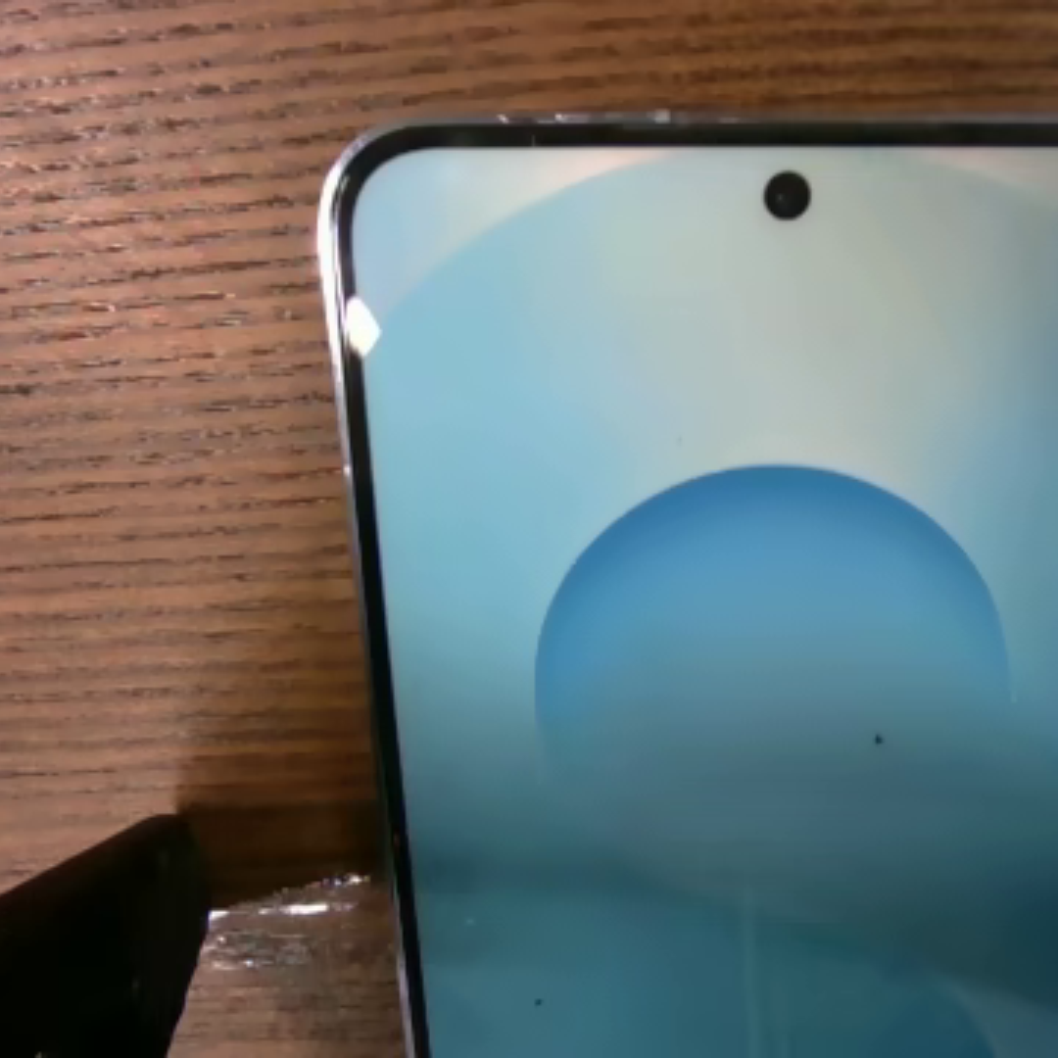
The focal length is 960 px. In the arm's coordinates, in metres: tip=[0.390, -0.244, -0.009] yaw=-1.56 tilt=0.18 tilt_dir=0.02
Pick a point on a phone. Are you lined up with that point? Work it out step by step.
Phone: at (792, 648)
Going straight down, the gripper lands at: (661, 868)
Offset right in the image ≈ 0.010 m
Offset up in the image ≈ 0.026 m
Image right, in the arm's axes = (cos(yaw), sin(yaw)) = (cos(-1.56), sin(-1.56)) = (0.011, -1.000)
Image up, in the arm's axes = (-sin(yaw), cos(yaw)) = (1.000, 0.011)
Move = offset right × image right + offset up × image up = 0.010 × (0.011, -1.000) + 0.026 × (1.000, 0.011) = (0.026, -0.010) m
New position = tip + move = (0.390, -0.244) + (0.026, -0.010) = (0.416, -0.254) m
Length of the move = √(0.026² + (-0.010)²) = 0.028 m
Lined up (within 0.02 m)? 0.028 ≥ 0.02, so no
